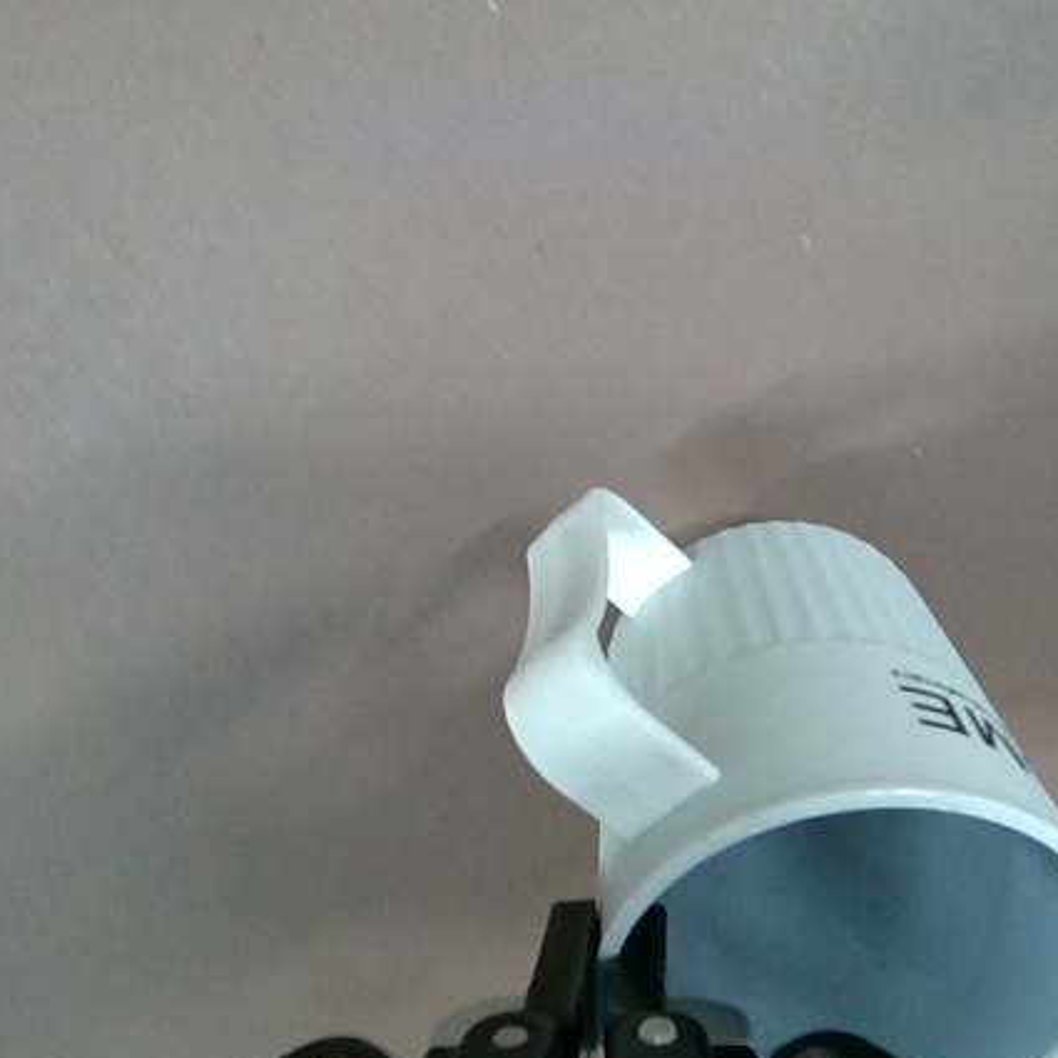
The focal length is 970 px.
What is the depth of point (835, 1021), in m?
0.18
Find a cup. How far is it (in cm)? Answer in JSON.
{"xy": [785, 753], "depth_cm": 14.1}
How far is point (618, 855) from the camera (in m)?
0.15
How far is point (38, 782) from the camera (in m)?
0.26
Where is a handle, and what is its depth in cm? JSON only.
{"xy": [581, 728], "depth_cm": 14.2}
